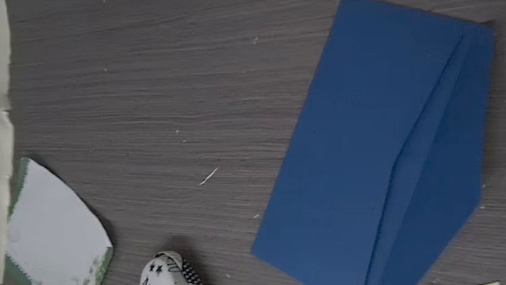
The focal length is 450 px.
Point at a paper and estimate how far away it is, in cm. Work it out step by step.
Position in the image: (375, 199)
Edge pixels: (297, 127), (480, 192)
Size in the image = sqrt((480 - 297)**2 + (192 - 127)**2) = 194 px
Physical size ~ 15.2 cm
Depth = focal length * physical size / size in the image = 450 * 15.2 / 194 = 35.3 cm
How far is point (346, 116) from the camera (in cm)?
36.3
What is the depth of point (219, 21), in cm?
42.9
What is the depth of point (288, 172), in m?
0.383
